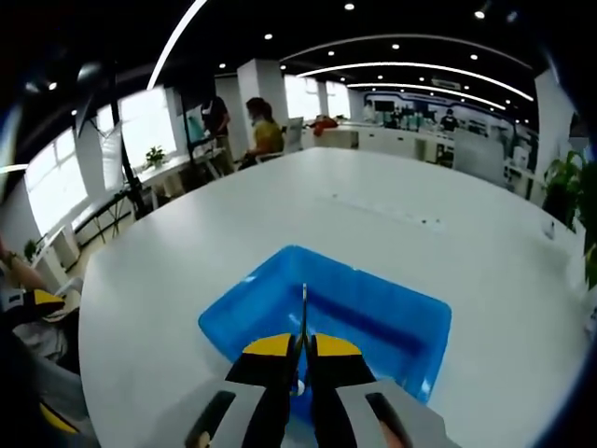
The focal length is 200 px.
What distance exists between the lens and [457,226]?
283 millimetres

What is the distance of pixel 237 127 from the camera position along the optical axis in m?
3.96

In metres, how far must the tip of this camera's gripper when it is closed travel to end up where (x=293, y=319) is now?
0.06

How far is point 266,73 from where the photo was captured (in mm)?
2855

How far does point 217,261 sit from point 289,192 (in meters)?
0.26

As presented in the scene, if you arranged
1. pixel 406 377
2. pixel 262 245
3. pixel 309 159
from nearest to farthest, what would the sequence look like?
pixel 406 377 < pixel 262 245 < pixel 309 159

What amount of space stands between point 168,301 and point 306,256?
0.646 ft

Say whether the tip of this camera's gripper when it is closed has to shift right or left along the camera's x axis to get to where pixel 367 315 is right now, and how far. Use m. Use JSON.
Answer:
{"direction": "right", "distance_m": 0.059}

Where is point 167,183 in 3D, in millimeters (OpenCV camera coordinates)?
(-2000, -824, 2378)

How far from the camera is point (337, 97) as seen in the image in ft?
16.26

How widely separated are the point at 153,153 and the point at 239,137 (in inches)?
96.47

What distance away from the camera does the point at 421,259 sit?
0.23 metres

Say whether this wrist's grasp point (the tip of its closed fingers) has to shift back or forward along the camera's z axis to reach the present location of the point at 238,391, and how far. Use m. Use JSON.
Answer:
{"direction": "back", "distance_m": 0.077}

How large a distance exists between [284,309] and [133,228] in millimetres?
549

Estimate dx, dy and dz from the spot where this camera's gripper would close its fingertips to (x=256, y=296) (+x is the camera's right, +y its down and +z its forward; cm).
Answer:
(-4.5, -0.7, 5.1)

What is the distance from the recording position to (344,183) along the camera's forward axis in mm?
483

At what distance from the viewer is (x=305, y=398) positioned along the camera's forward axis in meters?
0.12

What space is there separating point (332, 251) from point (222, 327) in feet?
0.57

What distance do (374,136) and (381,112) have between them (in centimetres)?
305.2

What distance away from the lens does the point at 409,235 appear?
0.28 metres

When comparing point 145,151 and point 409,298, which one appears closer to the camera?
point 409,298

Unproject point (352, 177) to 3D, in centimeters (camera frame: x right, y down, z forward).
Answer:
(14.2, -16.8, 51.7)

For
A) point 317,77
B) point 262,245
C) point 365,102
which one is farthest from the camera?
point 365,102

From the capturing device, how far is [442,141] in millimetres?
1783

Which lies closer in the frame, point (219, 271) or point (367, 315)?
point (367, 315)

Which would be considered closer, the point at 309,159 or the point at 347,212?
the point at 347,212

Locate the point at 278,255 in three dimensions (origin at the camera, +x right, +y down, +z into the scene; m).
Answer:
(-0.022, 0.016, 0.190)
